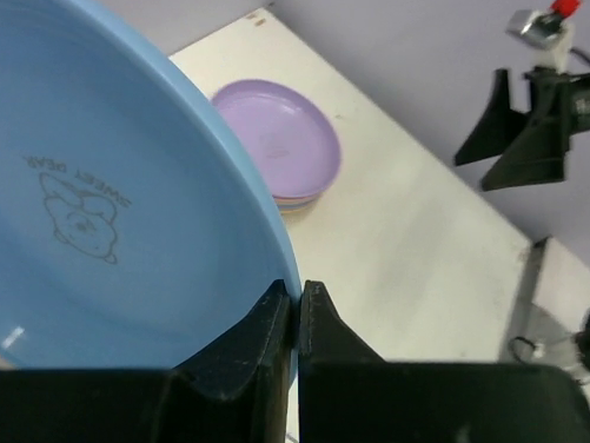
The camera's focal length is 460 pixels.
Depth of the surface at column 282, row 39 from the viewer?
~0.871 m

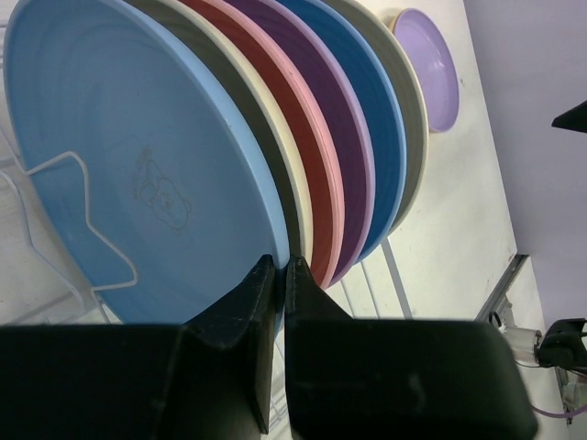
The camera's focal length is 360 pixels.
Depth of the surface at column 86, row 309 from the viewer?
~0.262 m

